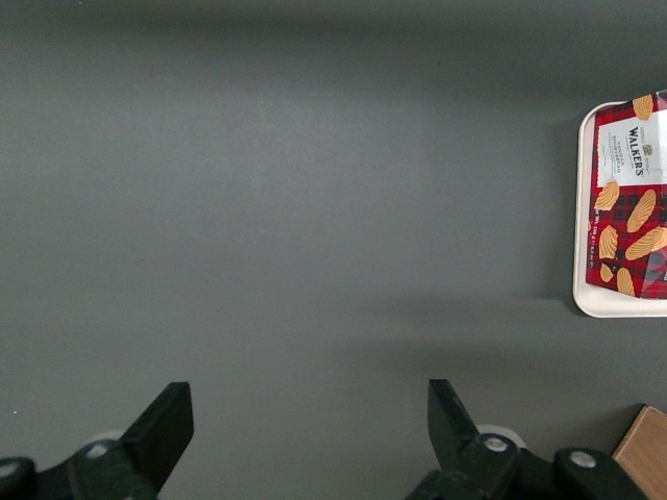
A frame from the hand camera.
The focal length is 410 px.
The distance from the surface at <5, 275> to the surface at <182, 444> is 60.0 cm.
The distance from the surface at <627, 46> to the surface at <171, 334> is 68.7 cm.
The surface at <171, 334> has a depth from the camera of 56.5 cm.
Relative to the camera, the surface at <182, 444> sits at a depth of 14.1 cm.
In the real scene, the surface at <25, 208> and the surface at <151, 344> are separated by 25.6 cm, point to point.
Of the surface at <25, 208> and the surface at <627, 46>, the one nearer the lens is the surface at <627, 46>.
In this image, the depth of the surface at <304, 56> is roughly 50.7 cm.
